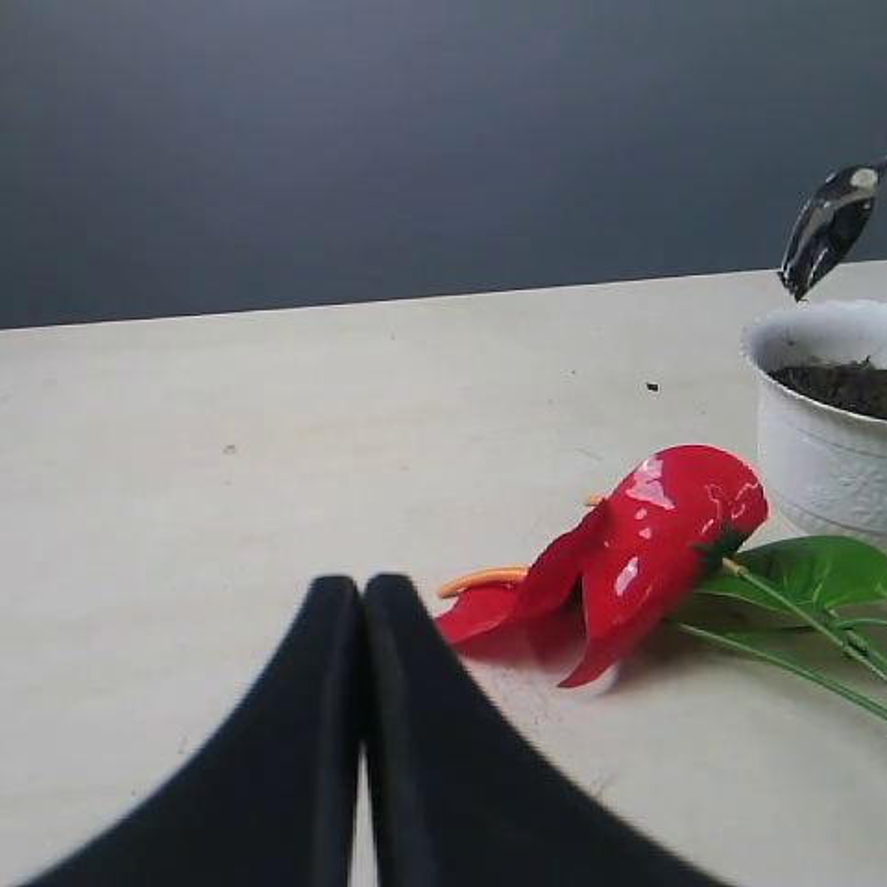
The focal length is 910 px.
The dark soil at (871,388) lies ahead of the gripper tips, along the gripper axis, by 33 cm.
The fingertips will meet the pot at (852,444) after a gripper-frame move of 22 cm right, 9 cm down and 27 cm forward.
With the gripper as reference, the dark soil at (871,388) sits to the right.
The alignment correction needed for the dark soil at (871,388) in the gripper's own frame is 26 cm right and 8 cm down.
